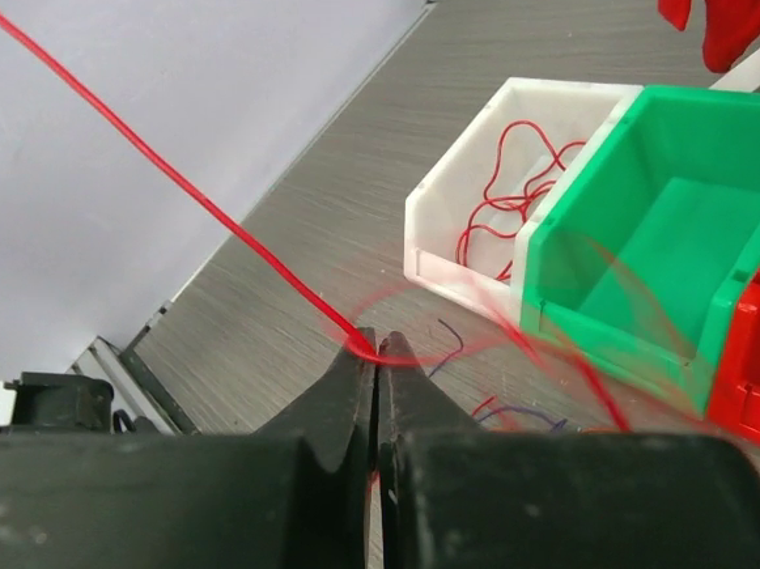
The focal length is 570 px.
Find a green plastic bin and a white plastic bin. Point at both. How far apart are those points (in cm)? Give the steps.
Green plastic bin: pixel (653, 238), depth ~ 39.5 cm
White plastic bin: pixel (576, 110), depth ~ 43.1 cm
Offset across the image ~ 10.9 cm
Depth offset = 43.1 - 39.5 = 3.6 cm
Straight-line distance = sqrt(offset across the image**2 + depth offset**2) = sqrt(10.9**2 + 3.6**2) = 11.5 cm
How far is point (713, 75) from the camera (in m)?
0.46
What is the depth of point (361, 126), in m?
0.71
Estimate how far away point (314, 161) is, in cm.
72.1
